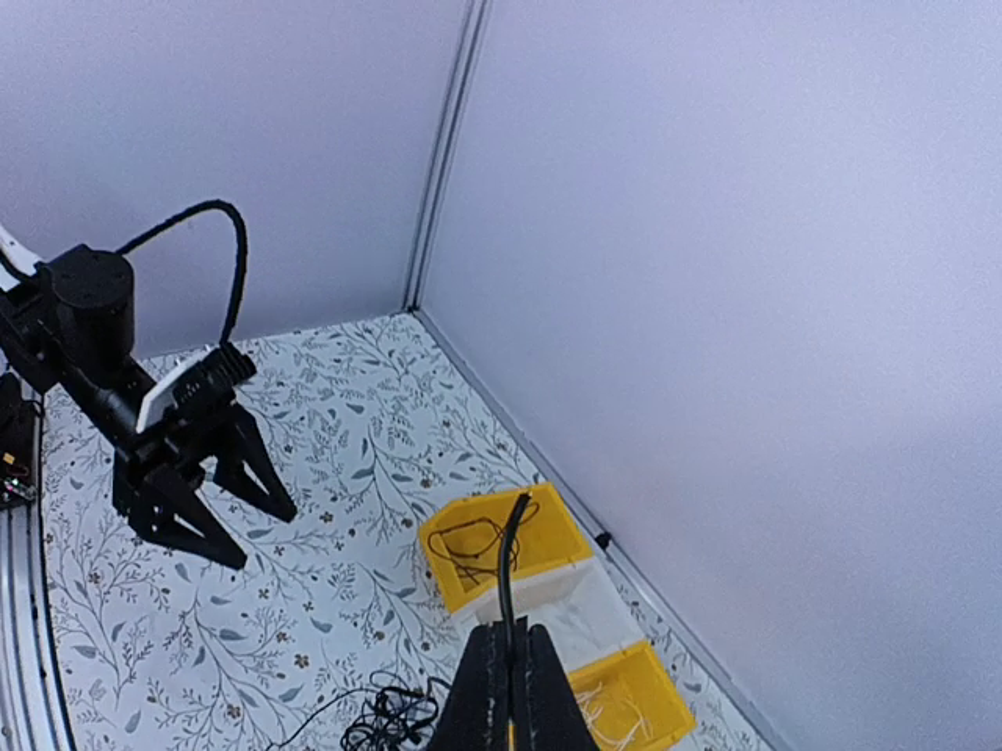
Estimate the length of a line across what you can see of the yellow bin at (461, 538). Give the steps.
True size ≈ 18.1 cm
Edge pixels: (431, 566), (567, 510)
Size in the image = sqrt((567 - 431)^2 + (566 - 510)^2) = 147 px
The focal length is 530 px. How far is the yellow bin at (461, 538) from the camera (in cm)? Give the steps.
Distance from the camera = focal length * true size / size in the image = 530 * 18.1 / 147 = 65.3 cm
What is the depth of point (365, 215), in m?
0.916
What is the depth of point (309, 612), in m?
0.535
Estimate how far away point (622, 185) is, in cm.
62.4
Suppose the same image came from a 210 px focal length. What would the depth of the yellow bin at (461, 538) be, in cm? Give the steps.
Distance from the camera = focal length * true size / size in the image = 210 * 18.1 / 147 = 25.9 cm
